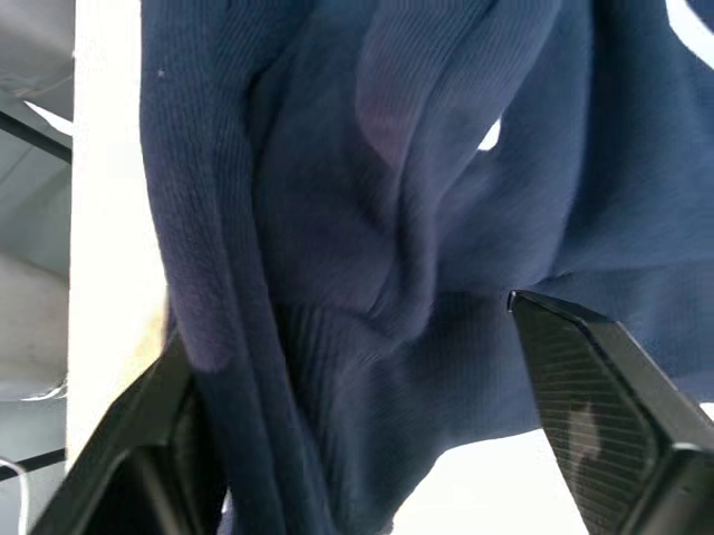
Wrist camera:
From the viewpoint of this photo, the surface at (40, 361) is 0.29 m away.
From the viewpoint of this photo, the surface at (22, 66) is 0.32 m away.
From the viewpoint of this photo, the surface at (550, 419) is 0.08 m away.
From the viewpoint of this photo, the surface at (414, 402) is 0.10 m away.
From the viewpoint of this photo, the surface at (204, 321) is 0.06 m away.
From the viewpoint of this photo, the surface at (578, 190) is 0.11 m away.
